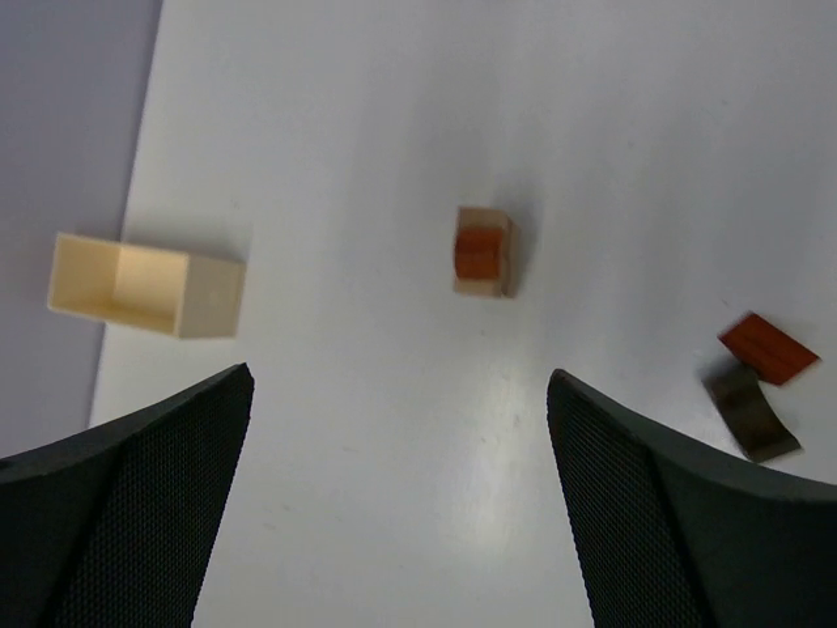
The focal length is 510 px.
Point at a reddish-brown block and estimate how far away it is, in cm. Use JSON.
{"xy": [753, 340], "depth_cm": 34.7}
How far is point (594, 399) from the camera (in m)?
0.116
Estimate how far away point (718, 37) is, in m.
0.369
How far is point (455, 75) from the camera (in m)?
0.436
